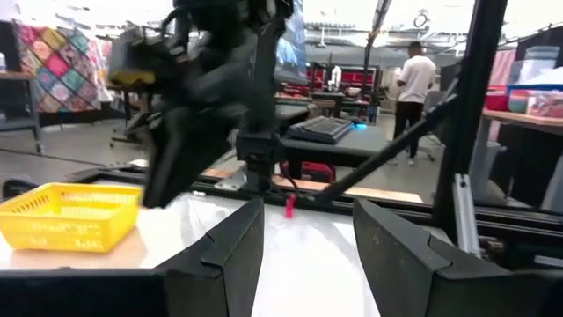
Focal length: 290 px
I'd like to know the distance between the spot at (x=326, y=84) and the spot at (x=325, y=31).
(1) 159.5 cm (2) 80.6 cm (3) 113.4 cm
2
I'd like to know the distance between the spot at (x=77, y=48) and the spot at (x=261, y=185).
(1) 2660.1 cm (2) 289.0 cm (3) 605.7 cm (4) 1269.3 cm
3
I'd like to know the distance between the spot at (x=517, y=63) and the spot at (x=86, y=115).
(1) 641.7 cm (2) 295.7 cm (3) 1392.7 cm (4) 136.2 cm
1
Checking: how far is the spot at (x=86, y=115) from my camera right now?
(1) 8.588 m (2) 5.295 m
2
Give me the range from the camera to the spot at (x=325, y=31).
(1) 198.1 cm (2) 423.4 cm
2
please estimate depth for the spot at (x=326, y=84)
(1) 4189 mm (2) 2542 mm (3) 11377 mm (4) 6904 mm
1
